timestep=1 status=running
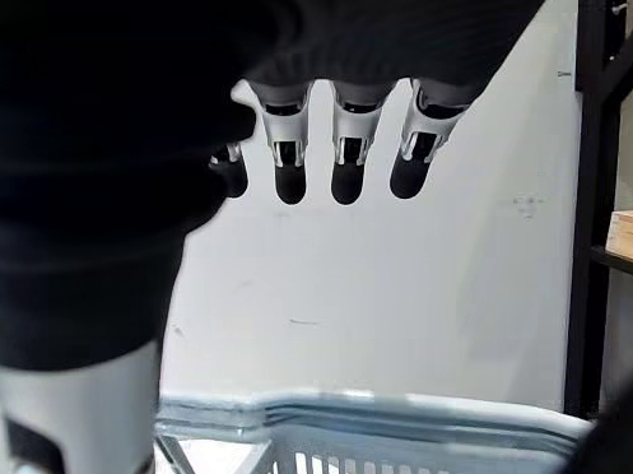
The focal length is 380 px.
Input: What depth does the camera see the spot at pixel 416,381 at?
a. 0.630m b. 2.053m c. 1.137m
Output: a.
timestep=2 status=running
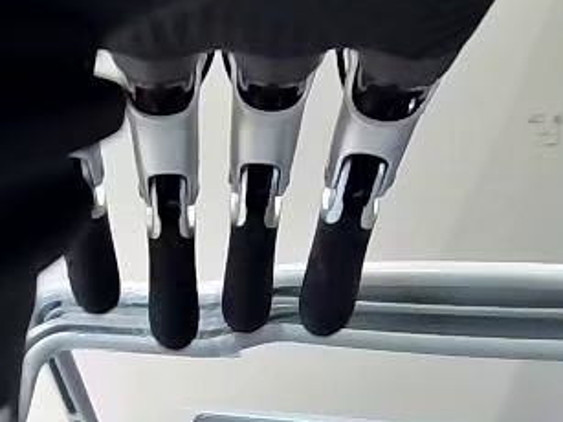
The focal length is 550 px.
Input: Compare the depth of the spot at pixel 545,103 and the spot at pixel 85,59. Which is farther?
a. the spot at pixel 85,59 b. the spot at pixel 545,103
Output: b.
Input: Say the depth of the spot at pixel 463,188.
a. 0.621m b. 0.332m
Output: a.
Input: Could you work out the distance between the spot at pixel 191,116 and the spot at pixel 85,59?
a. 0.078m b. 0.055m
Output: a.
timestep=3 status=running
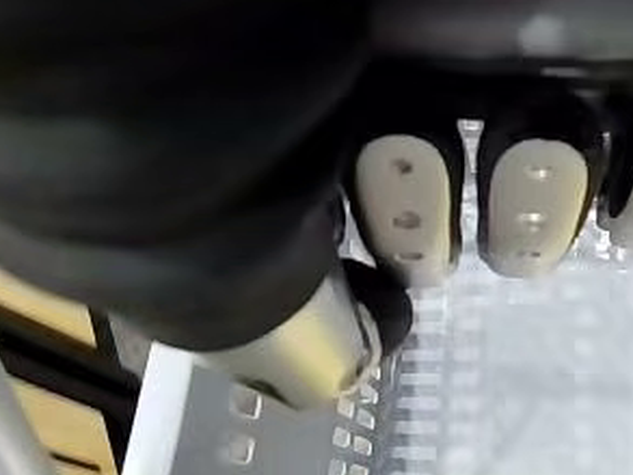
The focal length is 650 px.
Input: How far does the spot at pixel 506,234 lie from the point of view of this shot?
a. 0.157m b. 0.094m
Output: b.
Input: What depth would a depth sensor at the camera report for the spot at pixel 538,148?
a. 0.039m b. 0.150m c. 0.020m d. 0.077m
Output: d.
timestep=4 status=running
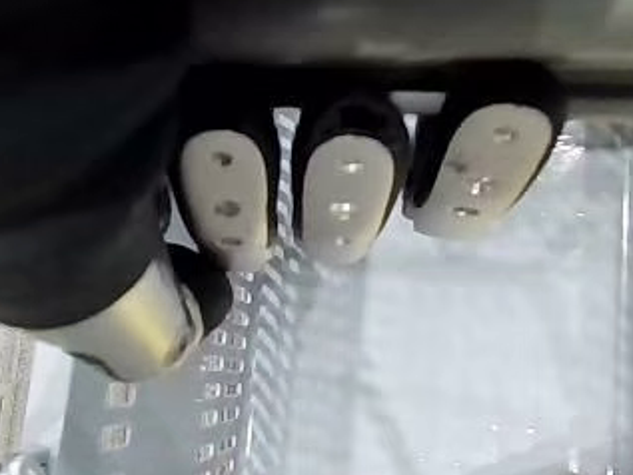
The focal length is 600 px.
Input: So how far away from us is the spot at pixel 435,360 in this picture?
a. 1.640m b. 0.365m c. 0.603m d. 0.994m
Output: b.
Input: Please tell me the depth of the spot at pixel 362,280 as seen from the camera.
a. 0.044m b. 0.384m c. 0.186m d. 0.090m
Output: b.
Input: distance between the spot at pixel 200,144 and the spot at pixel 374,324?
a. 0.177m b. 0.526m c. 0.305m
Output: c.
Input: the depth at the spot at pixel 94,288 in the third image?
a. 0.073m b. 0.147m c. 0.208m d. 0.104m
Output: a.
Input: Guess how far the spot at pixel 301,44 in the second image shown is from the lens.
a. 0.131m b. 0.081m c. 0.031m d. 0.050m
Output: b.
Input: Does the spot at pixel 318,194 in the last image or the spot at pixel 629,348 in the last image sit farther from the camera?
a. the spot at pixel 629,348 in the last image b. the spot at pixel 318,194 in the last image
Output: a.
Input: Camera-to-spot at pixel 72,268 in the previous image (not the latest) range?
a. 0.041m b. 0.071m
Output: b.
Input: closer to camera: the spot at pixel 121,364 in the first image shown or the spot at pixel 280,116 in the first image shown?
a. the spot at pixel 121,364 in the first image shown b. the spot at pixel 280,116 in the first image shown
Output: a.
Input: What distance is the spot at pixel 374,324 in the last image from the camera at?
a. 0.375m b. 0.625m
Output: a.
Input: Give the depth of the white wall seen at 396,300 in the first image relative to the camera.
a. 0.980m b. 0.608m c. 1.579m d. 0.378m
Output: b.
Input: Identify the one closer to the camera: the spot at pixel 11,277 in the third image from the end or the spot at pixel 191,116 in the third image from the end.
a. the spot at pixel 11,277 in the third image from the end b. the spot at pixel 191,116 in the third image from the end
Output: a.
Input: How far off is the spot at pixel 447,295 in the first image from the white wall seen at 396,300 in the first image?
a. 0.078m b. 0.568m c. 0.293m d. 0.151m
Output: a.
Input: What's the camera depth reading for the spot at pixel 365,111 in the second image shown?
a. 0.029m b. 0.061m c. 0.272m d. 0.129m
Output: d.
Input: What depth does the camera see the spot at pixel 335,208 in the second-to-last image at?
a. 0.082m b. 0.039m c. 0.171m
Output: a.
